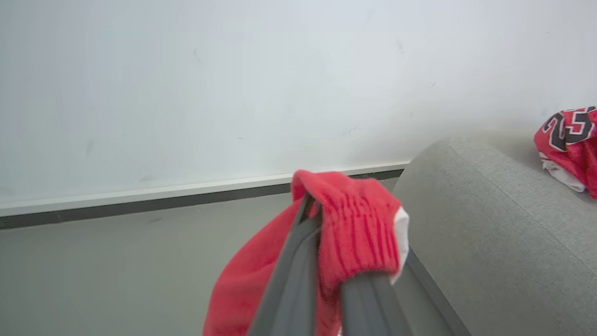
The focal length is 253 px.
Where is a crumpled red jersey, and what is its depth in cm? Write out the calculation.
Position in the image: (589, 152)
Edge pixels: (582, 107), (594, 198)
Span in the image = √((594 − 582)² + (198 − 107)²) = 92 px
Real span ≈ 13.9 cm
Depth = focal length × real span ÷ span in the image = 253 × 13.9 ÷ 92 = 38.2 cm
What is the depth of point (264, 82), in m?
0.517
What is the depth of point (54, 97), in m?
0.393
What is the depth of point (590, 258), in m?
0.316
